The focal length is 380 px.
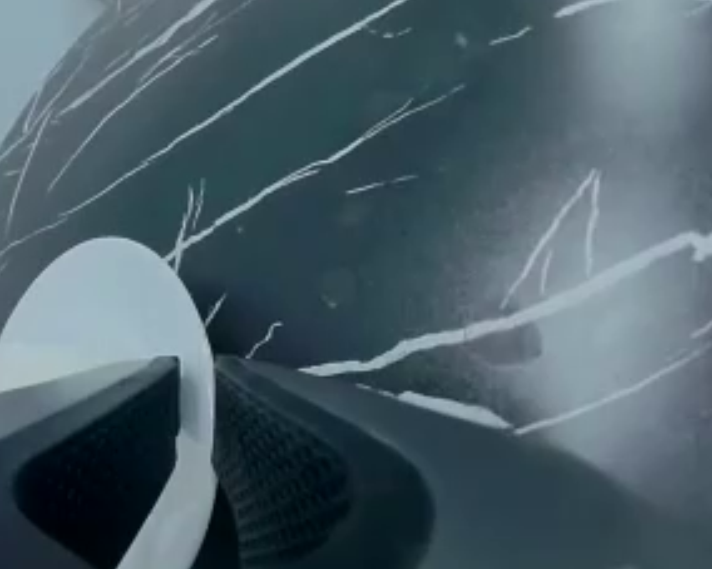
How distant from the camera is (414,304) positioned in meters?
0.131

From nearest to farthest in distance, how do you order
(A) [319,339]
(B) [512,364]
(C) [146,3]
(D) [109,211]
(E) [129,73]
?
(B) [512,364] < (A) [319,339] < (D) [109,211] < (E) [129,73] < (C) [146,3]

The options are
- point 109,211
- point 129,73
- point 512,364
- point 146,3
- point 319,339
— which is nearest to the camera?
point 512,364

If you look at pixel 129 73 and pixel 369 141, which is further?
pixel 129 73

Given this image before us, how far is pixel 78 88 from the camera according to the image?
287mm

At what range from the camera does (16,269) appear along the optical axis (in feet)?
0.753

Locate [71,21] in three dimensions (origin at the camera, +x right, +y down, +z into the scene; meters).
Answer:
(-0.823, -0.782, 0.730)

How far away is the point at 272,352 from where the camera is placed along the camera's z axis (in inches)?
5.60

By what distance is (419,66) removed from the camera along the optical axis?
0.492 ft

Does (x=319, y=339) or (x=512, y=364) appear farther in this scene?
(x=319, y=339)

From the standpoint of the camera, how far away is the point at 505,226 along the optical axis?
0.127m

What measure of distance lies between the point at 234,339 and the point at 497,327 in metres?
0.092

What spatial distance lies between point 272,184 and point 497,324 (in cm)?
10.4

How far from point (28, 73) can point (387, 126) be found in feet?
3.994

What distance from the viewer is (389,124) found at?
149 millimetres

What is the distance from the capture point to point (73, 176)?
0.233 meters

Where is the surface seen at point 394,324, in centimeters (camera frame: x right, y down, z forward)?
(1.2, 1.3, 13.1)

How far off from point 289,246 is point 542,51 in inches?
4.91

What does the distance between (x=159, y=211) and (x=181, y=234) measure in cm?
2.7

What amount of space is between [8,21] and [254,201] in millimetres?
1191

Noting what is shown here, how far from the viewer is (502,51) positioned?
0.138m

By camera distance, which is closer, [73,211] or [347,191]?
[347,191]

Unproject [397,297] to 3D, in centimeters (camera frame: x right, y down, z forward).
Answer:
(1.3, 0.4, 13.3)
